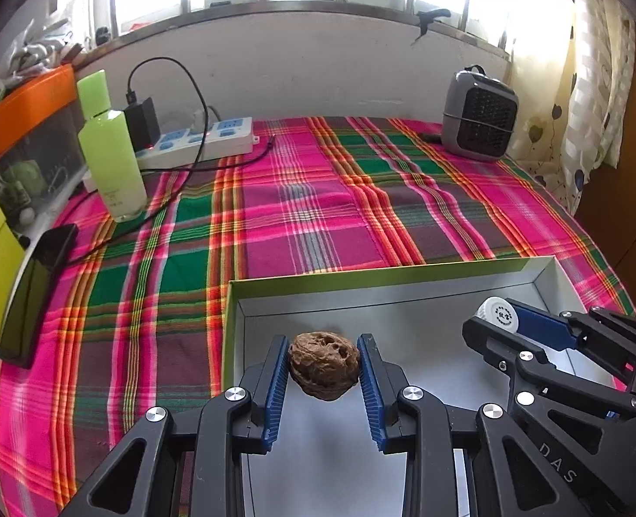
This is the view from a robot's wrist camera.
Does the camera see the spot at (451, 384) from a shorter distance than the spot at (288, 476)?
A) Yes
B) No
Answer:
B
Work out how far the spot at (402, 285) is from the camera's viewpoint.
A) 23.8cm
B) 36.9cm
C) 15.4cm
Answer:
C
The spot at (448, 360) is how far from the camera?
A) 53.8cm
B) 27.4cm
C) 14.0cm
Answer:
C
Is the spot at (470, 395) further back in the scene than the spot at (171, 443)?
A) No
B) Yes
Answer:
B
What depth would a depth sensor at the camera report for the spot at (314, 141)?
A) 16.4cm
B) 33.1cm
Answer:
B
